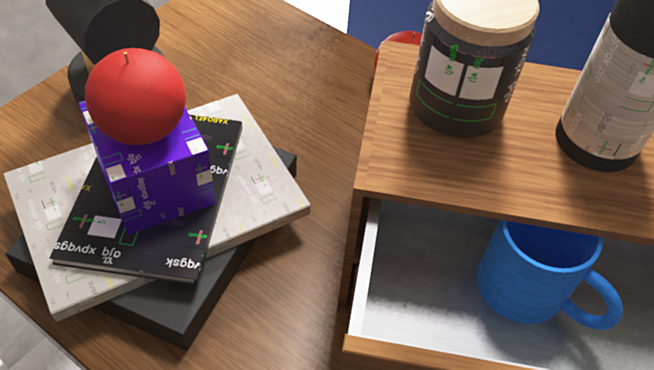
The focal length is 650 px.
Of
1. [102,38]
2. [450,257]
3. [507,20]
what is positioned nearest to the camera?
[507,20]

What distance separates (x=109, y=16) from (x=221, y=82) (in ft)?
0.58

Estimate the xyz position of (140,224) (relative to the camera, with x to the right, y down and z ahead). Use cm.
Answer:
(-16.6, 3.5, 58.2)

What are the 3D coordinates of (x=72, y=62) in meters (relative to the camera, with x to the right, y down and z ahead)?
(-0.296, -0.142, 0.759)

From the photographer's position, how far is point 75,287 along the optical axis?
0.56 metres

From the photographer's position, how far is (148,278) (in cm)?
58.3

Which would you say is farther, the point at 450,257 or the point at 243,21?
the point at 243,21

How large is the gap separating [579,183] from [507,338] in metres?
0.13

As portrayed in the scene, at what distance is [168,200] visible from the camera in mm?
576

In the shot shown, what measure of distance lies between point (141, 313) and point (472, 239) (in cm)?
29.3

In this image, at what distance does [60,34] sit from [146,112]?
1.754 feet

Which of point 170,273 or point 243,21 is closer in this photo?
point 170,273

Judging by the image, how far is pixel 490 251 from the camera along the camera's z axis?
495mm

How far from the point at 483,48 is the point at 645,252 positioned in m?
0.24

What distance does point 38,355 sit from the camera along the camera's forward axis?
4.224 ft

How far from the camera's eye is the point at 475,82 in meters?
0.45

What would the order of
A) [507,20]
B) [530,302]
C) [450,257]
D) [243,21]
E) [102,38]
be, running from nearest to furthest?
1. [507,20]
2. [530,302]
3. [450,257]
4. [102,38]
5. [243,21]

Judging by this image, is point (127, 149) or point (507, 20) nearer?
point (507, 20)

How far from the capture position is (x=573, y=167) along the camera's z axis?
0.49 meters

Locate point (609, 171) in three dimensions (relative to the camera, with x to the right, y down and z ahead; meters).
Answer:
(0.211, -0.010, 0.488)

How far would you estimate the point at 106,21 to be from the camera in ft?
2.15

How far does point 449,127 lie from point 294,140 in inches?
11.48

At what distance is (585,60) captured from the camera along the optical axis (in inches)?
42.90
